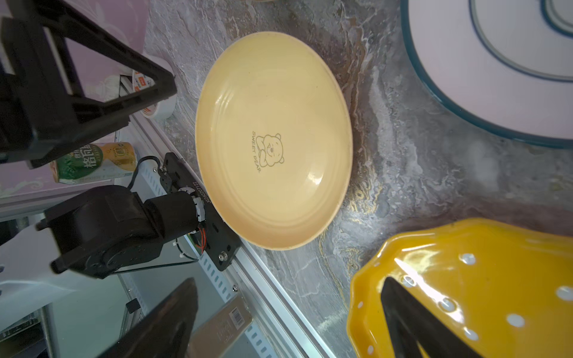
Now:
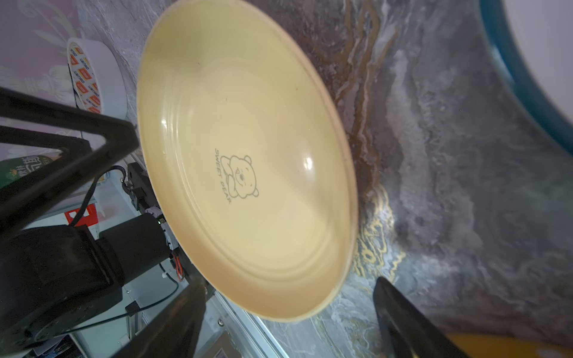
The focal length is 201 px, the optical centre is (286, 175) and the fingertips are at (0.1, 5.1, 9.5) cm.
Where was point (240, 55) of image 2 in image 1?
[281, 67]
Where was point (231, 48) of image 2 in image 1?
[276, 63]
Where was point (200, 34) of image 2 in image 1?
[257, 54]
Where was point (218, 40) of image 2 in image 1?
[268, 58]
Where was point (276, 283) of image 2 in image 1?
[292, 228]
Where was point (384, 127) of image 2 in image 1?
[368, 107]
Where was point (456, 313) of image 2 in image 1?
[413, 222]
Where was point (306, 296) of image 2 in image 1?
[316, 225]
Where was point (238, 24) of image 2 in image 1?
[285, 48]
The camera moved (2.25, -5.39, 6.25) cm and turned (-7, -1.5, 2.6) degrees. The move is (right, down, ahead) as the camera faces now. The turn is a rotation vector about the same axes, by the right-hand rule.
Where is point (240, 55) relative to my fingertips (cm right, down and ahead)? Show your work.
In image 1: (281, 67)
Lens distortion: small
Without the rotation = (281, 67) rotated by (7, 1.5, -2.6) degrees = (280, 33)
Shift in x = 280 - 240 = 40 px
Pixels from centre = 280 - 286 = -6 px
Depth = (focal length · move right - pixels from centre · move ahead) / shift = (201 · 2.25 - (-6) · 6.25) / 40 = (452.25 - (-37.5)) / 40 = 489.75 / 40 = 12.2 cm
Right of the camera ≈ -2.8 cm
Down from the camera ≈ -6.8 cm
Offset = (right, down, depth) - fingertips = (-2.8, -6.8, 12.2) - (0.1, 5.1, 9.5) = (-2.9, -11.9, 2.7) cm
Between the fingers? no
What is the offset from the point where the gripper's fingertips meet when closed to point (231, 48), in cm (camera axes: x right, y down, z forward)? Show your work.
In image 1: (276, 63)
Lens distortion: small
Without the rotation = (276, 63) rotated by (7, 1.5, -2.6) degrees = (275, 29)
Shift in x = 275 - 231 = 44 px
Pixels from centre = 275 - 286 = -11 px
Depth = (focal length · move right - pixels from centre · move ahead) / shift = (201 · 2.25 - (-11) · 6.25) / 44 = (452.25 - (-68.75)) / 44 = 521 / 44 = 11.8 cm
Right of the camera ≈ -3.2 cm
Down from the camera ≈ -7.0 cm
Offset = (right, down, depth) - fingertips = (-3.2, -7.0, 11.8) - (0.1, 5.1, 9.5) = (-3.3, -12.1, 2.3) cm
Between the fingers? no
